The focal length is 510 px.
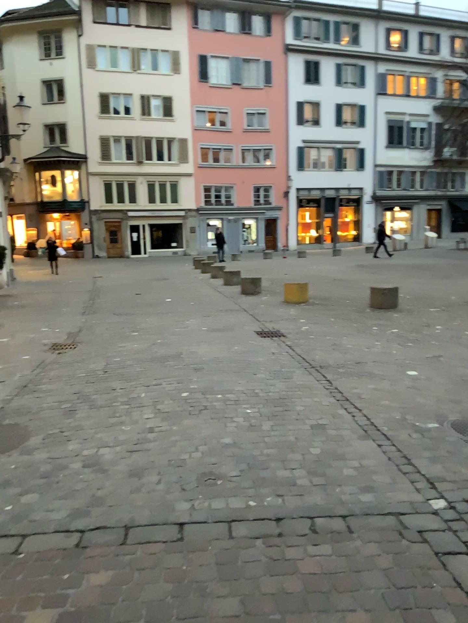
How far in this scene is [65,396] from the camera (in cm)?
459

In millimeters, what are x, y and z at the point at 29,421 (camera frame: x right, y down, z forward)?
(-1598, 914, 4031)

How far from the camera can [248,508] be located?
8.43ft

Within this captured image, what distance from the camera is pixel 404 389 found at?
443 centimetres

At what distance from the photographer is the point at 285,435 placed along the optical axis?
138 inches

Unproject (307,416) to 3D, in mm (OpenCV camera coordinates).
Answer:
(560, 844, 3883)

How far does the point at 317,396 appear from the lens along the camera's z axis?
14.3ft

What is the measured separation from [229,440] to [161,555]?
4.18ft

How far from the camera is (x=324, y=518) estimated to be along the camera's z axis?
246 cm

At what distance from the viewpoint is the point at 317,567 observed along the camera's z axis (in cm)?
210

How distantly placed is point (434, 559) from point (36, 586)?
1.61m

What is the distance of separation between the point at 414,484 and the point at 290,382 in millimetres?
2048

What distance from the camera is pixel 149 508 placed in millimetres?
2602

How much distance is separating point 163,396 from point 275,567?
2.48 m

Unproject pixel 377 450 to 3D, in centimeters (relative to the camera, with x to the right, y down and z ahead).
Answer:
(91, 92, 324)

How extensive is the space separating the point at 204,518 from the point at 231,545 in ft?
0.87

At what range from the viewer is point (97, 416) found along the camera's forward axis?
13.2 feet

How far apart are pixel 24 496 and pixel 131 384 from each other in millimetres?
2053
